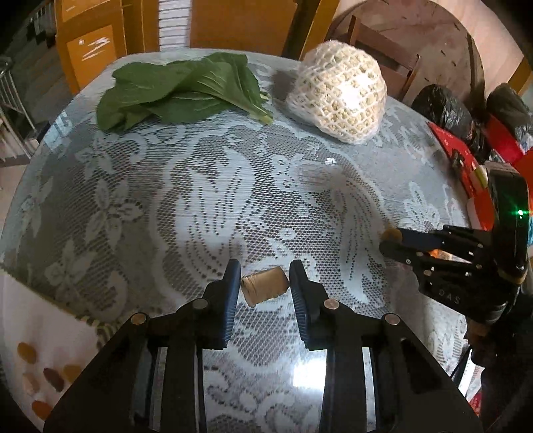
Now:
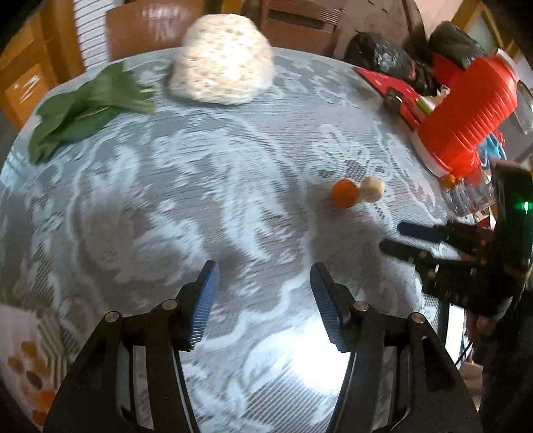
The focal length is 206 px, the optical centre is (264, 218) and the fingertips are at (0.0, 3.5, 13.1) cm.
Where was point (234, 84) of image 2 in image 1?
[358, 125]
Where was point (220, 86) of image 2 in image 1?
[346, 123]
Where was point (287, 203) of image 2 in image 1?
[385, 254]
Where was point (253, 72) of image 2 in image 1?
[373, 117]
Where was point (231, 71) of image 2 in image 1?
[357, 110]
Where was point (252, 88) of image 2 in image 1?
[369, 133]
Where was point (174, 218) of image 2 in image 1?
[295, 250]
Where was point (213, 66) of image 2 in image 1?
[343, 100]
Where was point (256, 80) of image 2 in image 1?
[373, 126]
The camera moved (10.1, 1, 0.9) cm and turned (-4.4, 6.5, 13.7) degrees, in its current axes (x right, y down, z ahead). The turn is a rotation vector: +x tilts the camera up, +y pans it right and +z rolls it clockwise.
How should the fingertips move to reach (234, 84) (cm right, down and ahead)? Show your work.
In image 1: (358, 125)
Lens distortion: too large to triangulate
Depth by eye ~ 22.0 cm
Right of the camera ~ -3.8 cm
Down from the camera ~ -17.1 cm
From the fingertips = (right, down, depth) - fingertips = (-3.8, -17.1, 22.0) - (0.0, 3.5, 13.1) = (-3.8, -20.6, 8.9) cm
Would closing now pinch that exact spot? no
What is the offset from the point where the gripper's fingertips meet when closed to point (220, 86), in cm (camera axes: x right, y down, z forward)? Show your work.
In image 1: (346, 123)
Lens distortion: too large to triangulate
Depth by eye ~ 21.7 cm
Right of the camera ~ -5.5 cm
Down from the camera ~ -16.7 cm
From the fingertips = (right, down, depth) - fingertips = (-5.5, -16.7, 21.7) - (0.0, 3.5, 13.1) = (-5.5, -20.2, 8.6) cm
Would closing now pinch that exact spot? no
